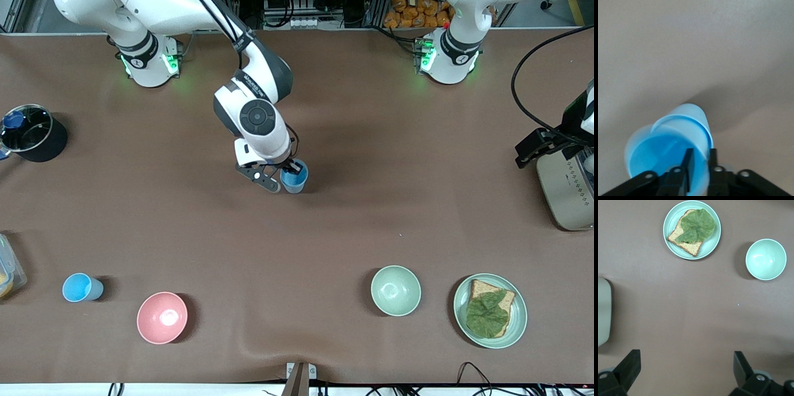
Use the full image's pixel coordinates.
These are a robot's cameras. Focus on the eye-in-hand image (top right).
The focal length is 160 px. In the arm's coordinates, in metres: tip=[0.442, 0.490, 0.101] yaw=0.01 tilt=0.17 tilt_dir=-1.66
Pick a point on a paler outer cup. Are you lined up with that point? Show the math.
Paler outer cup: at (692, 118)
Going straight down, the gripper lands at: (701, 156)
Error right in the image ≈ -0.011 m
Error up in the image ≈ 0.032 m
Image right, in the arm's axes = (cos(yaw), sin(yaw)) = (cos(0.01), sin(0.01)) = (1.000, 0.010)
Image up, in the arm's axes = (-sin(yaw), cos(yaw)) = (-0.010, 1.000)
Move = error right × image right + error up × image up = -0.011 × (1.000, 0.010) + 0.032 × (-0.010, 1.000) = (-0.011, 0.032) m
New position = tip + move = (0.442, 0.490) + (-0.011, 0.032) = (0.431, 0.522) m
Length of the move = √((-0.011)² + 0.032²) = 0.034 m
Lined up (within 0.02 m)? 0.034 ≥ 0.02, so no
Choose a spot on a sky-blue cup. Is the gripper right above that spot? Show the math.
Sky-blue cup: at (668, 153)
Going straight down, the gripper lands at: (701, 156)
Error right in the image ≈ -0.039 m
Error up in the image ≈ -0.006 m
Image right, in the arm's axes = (cos(yaw), sin(yaw)) = (cos(0.01), sin(0.01)) = (1.000, 0.010)
Image up, in the arm's axes = (-sin(yaw), cos(yaw)) = (-0.010, 1.000)
Move = error right × image right + error up × image up = -0.039 × (1.000, 0.010) + (-0.006) × (-0.010, 1.000) = (-0.039, -0.006) m
New position = tip + move = (0.442, 0.490) + (-0.039, -0.006) = (0.403, 0.484) m
Length of the move = √((-0.039)² + (-0.006)²) = 0.039 m
Lined up (within 0.02 m)? 0.039 ≥ 0.02, so no
